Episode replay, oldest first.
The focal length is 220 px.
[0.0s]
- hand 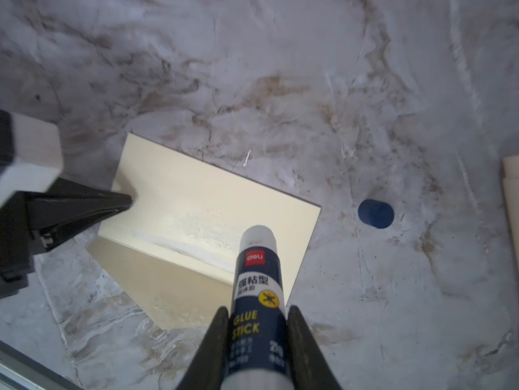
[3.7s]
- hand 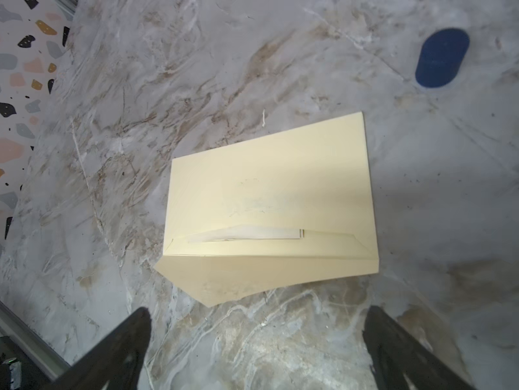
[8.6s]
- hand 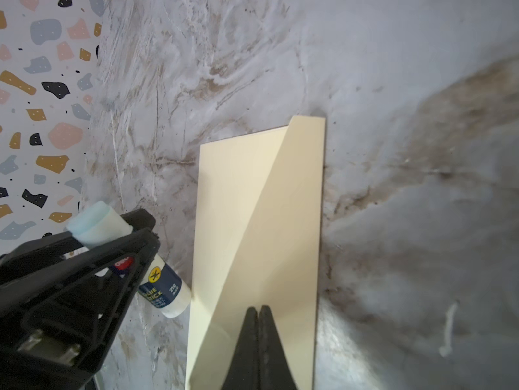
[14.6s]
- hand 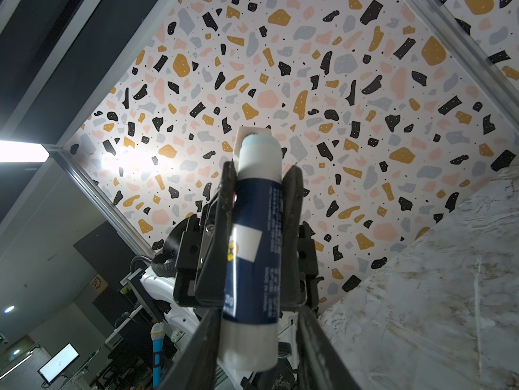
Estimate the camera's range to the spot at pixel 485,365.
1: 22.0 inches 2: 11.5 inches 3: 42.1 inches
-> 2
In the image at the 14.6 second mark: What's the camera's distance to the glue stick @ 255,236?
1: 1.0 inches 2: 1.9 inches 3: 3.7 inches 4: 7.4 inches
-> 3
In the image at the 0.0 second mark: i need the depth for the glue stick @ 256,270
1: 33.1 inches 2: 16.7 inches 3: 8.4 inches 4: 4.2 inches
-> 4
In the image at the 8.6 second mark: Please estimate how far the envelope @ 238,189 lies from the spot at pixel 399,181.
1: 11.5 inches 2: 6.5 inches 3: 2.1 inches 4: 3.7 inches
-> 4
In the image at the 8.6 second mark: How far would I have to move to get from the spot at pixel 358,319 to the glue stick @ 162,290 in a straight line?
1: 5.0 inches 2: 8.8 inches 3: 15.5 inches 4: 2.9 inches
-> 1
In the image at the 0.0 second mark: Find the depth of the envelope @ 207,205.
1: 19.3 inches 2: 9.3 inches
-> 2
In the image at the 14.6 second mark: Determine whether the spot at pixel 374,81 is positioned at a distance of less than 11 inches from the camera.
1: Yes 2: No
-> 2
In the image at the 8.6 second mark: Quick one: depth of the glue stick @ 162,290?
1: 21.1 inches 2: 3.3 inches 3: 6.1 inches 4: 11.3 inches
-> 3
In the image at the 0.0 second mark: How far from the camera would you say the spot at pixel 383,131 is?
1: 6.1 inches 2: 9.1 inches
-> 2
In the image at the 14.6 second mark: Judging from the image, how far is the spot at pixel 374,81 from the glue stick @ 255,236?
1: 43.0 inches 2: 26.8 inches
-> 2
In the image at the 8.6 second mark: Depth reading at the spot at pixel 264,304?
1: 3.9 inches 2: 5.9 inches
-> 1
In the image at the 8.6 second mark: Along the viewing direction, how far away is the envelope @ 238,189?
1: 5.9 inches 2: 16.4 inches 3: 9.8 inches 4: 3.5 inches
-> 1
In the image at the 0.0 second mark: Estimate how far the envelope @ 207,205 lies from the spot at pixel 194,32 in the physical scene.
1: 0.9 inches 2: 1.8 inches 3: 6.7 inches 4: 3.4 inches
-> 3
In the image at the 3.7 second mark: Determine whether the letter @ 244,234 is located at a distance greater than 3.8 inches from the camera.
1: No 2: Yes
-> 2
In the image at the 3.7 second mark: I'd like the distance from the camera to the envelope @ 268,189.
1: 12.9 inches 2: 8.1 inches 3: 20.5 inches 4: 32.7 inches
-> 2
